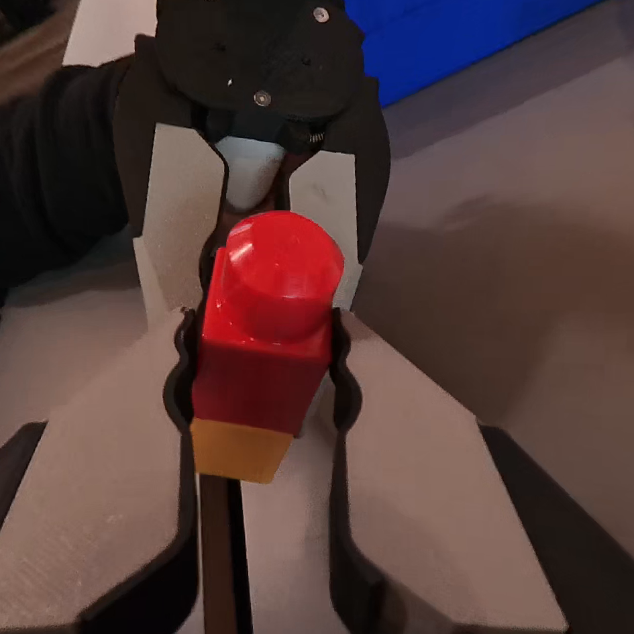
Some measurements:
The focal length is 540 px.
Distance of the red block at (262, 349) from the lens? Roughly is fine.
12 cm.
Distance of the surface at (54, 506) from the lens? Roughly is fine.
7 cm.
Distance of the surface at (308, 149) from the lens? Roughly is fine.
21 cm.
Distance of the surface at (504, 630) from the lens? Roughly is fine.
6 cm.
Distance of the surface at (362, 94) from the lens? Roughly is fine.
21 cm.
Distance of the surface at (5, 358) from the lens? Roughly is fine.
34 cm.
